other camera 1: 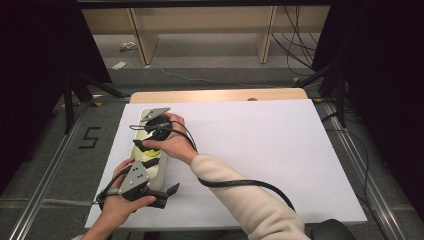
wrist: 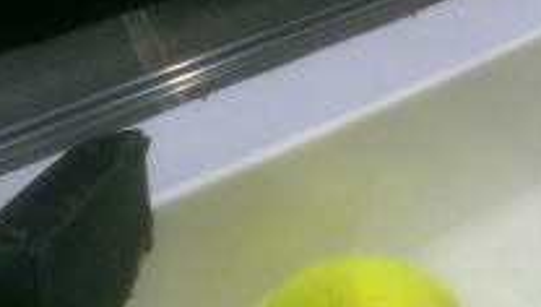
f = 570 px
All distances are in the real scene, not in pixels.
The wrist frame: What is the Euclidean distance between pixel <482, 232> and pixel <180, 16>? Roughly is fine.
The distance is about 1177 mm.

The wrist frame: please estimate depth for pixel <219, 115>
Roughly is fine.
Pixel <219, 115> sits about 260 mm away.

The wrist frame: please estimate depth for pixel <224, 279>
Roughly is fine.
164 mm.

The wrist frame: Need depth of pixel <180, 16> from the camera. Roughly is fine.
1307 mm from the camera.

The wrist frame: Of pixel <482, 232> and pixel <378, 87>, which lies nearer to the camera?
Looks like pixel <482, 232>.

